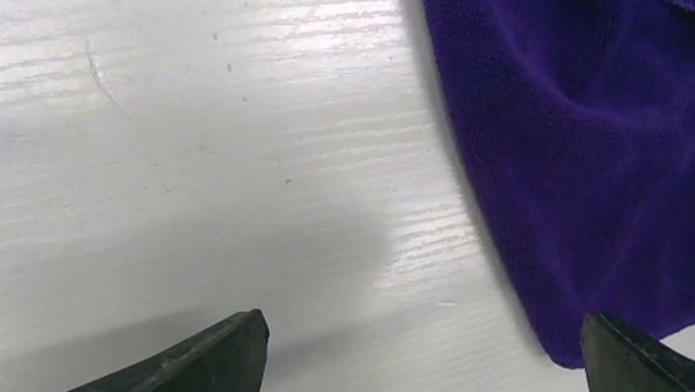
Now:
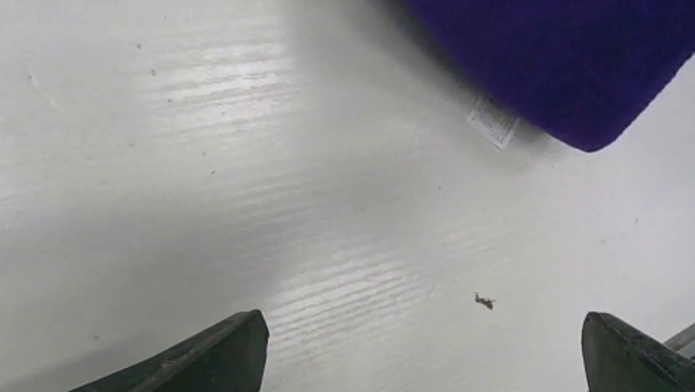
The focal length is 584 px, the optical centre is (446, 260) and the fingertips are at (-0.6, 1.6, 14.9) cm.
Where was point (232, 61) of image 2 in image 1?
[318, 55]
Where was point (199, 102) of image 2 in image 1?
[276, 99]
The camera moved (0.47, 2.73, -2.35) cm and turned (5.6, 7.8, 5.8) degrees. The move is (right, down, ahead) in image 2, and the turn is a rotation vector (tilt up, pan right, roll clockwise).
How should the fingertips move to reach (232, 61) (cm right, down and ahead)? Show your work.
Same point in image 1: (318, 55)
Lens distortion: small
Without the rotation = (318, 55) rotated by (-5.6, -7.8, -5.8) degrees = (219, 128)
Parallax in y = 128 - 61 = 67 px
Pixels from centre = 128 - 260 = -132 px
Depth = (focal length × move down - pixels from centre × move ahead) / parallax = (584 × 2.73 - (-132) × (-2.35)) / 67 = (1594.32 - 310.2) / 67 = 1284.12 / 67 = 19.2 cm
Right of the camera = (x - centre x) × depth / focal length = (232 - 446) × 19.2 / 584 = -7.0 cm
Down from the camera = (y - centre y) × depth / focal length = (61 - 260) × 19.2 / 584 = -6.5 cm
From the fingertips = (right, down, depth) - fingertips = (-7.0, -6.5, 19.2) - (-0.6, 1.6, 14.9) = (-6.4, -8.1, 4.3) cm
Is that point where the fingertips would close? no
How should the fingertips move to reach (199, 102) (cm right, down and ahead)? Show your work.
Same point in image 1: (276, 99)
Lens distortion: small
Without the rotation = (276, 99) rotated by (-5.6, -7.8, -5.8) degrees = (177, 175)
Parallax in y = 175 - 102 = 73 px
Pixels from centre = 175 - 260 = -85 px
Depth = (focal length × move down - pixels from centre × move ahead) / parallax = (584 × 2.73 - (-85) × (-2.35)) / 73 = (1594.32 - 199.75) / 73 = 1394.57 / 73 = 19.1 cm
Right of the camera = (x - centre x) × depth / focal length = (199 - 446) × 19.1 / 584 = -8.1 cm
Down from the camera = (y - centre y) × depth / focal length = (102 - 260) × 19.1 / 584 = -5.2 cm
From the fingertips = (right, down, depth) - fingertips = (-8.1, -5.2, 19.1) - (-0.6, 1.6, 14.9) = (-7.5, -6.8, 4.2) cm
Is that point where the fingertips would close? no
